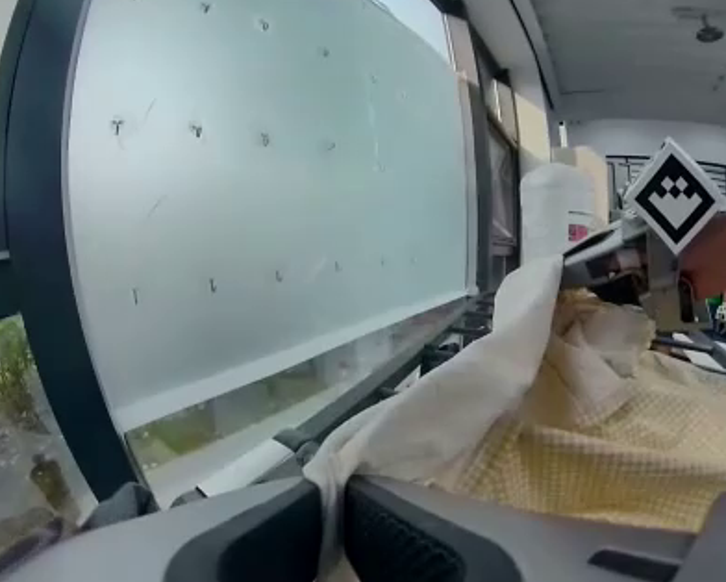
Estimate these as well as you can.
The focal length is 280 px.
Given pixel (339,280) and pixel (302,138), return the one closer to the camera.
Pixel (302,138).

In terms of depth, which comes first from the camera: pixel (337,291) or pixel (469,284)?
Pixel (337,291).

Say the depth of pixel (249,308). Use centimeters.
Approx. 56.9 cm.

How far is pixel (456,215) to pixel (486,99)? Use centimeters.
Approx. 74.1 cm.

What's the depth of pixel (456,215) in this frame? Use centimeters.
Approx. 137.0 cm.

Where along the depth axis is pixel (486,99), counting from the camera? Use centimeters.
Approx. 140.5 cm.

